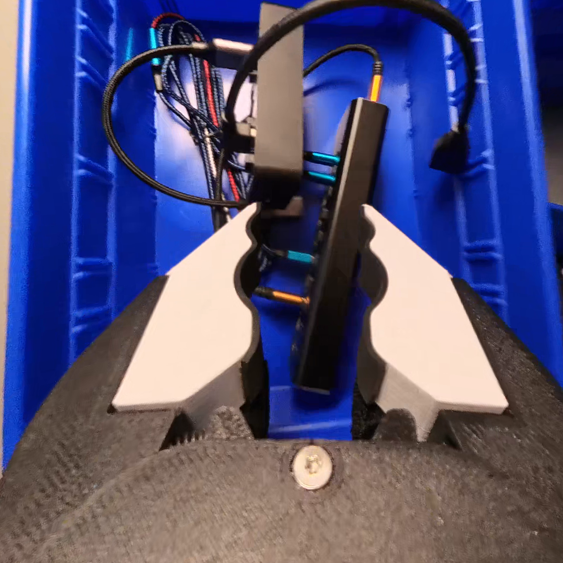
> Depth to the surface at (254, 310), please.
Around 87 mm
> Can you estimate how far the surface at (54, 443) is from the surface at (86, 245)?
Around 119 mm
> From the camera's viewpoint, is the surface at (86, 245) closer in than the surface at (5, 252)? (Y/N)
Y
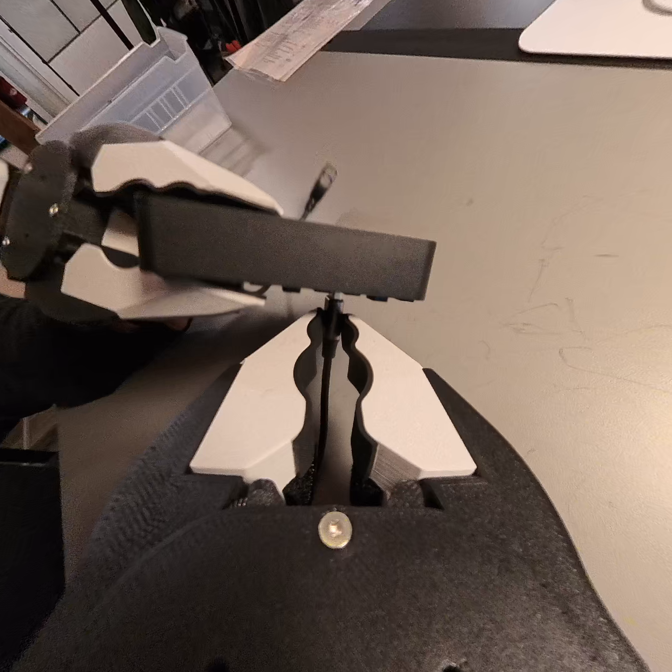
> Depth to the surface at (581, 197), please.
Around 184 mm
> Can you estimate how far the surface at (581, 197) is from the surface at (394, 58)?
Around 308 mm
> From the camera's viewpoint, is the surface at (292, 168) closer in than the surface at (649, 59)? (Y/N)
N
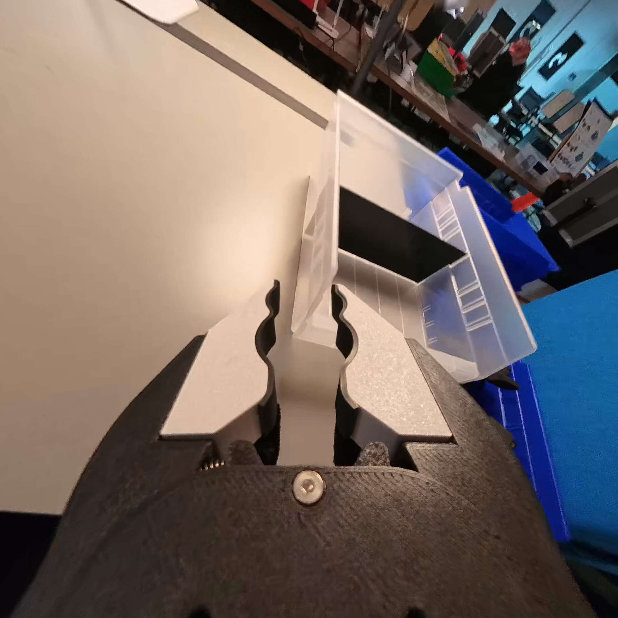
> Depth to the surface at (535, 52), please.
Around 4592 mm
> Can you estimate how far the surface at (291, 463) is from the surface at (465, 373)?
Around 191 mm
> From the camera's viewpoint, is the surface at (465, 373) closer in than the surface at (614, 380)? (Y/N)
Y
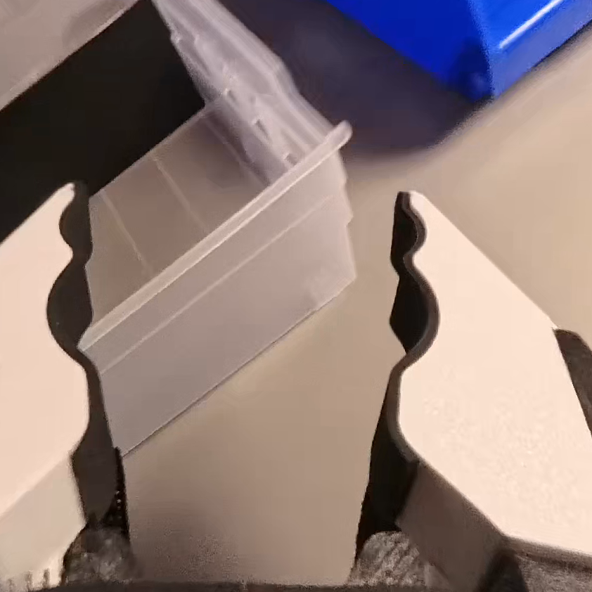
> Depth to the surface at (187, 392), please.
Around 230 mm
> Can you estimate how far the surface at (223, 389) is from the surface at (71, 124)?
Around 146 mm
> From the camera's viewpoint, is the surface at (223, 389) closer in than the surface at (384, 417)? (Y/N)
N
